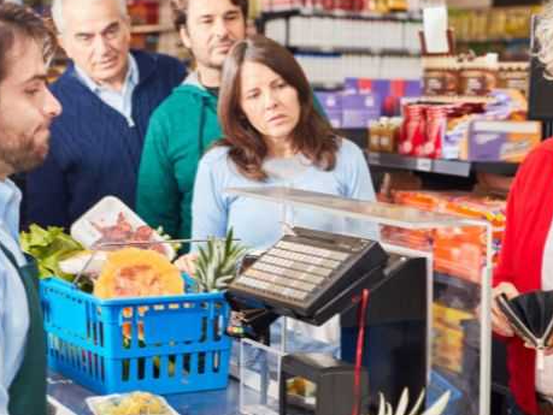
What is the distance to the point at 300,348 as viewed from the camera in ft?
8.11

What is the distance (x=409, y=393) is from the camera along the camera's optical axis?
7.01ft

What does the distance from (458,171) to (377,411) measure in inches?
107

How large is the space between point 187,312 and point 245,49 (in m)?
1.09

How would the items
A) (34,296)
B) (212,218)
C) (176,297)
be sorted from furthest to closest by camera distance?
(212,218), (176,297), (34,296)

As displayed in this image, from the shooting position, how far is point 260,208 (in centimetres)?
347

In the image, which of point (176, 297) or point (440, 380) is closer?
point (440, 380)

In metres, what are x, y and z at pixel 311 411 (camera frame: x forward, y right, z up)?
(2.25, 0.06, -0.38)

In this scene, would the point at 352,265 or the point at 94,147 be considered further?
the point at 94,147

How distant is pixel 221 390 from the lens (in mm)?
2957

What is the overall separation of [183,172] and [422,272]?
6.94 ft

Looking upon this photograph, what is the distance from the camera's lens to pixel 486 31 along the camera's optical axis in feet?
43.0

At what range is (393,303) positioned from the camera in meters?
2.14

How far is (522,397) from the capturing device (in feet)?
8.63

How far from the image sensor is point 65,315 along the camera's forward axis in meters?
3.04

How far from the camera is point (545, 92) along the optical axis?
362 cm

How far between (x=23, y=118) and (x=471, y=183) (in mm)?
3383

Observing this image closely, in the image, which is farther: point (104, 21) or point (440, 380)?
point (104, 21)

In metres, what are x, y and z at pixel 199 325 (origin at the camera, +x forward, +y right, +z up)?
(2.91, -0.18, -0.28)

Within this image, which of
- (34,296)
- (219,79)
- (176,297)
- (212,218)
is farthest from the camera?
(219,79)

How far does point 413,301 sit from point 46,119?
2.32ft

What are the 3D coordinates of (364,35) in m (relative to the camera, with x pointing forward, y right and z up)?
(9.88, 0.71, 1.38)

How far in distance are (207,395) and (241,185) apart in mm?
830
